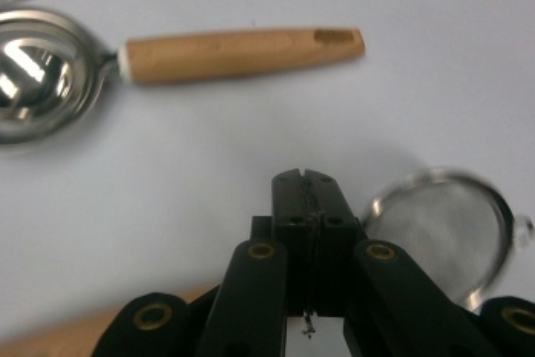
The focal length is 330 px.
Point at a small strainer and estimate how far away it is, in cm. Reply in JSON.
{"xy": [445, 229], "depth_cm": 16.4}
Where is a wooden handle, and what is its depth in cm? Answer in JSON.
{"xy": [215, 55], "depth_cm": 15.6}
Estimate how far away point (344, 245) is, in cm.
7.9
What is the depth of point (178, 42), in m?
0.152
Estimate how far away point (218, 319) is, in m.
0.054
